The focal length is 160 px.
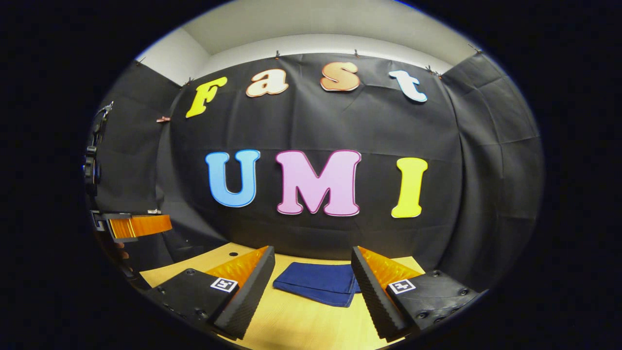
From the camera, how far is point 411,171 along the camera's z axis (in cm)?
60.6

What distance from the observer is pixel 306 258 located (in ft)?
2.50

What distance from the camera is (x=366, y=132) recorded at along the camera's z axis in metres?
0.65

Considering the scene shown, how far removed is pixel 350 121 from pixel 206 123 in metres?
0.83

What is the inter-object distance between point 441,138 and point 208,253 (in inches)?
58.59

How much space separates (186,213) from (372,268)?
1.17m

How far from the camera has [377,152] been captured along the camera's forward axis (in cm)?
63.7

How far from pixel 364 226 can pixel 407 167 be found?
362mm

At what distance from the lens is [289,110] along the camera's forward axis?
70.2 cm

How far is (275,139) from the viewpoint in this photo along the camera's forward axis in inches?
27.93

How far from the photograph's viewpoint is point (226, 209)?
765 mm

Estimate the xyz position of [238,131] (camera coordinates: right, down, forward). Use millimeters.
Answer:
(-391, -288, 738)

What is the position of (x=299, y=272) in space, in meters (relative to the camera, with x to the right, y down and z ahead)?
(-0.060, 0.495, 0.607)

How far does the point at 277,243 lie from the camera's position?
2.539 feet

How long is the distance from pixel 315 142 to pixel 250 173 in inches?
13.74

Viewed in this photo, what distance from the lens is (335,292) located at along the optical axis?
1.470 feet

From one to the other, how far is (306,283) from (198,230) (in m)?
0.82

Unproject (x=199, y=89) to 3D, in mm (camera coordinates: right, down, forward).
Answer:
(-850, -768, 757)
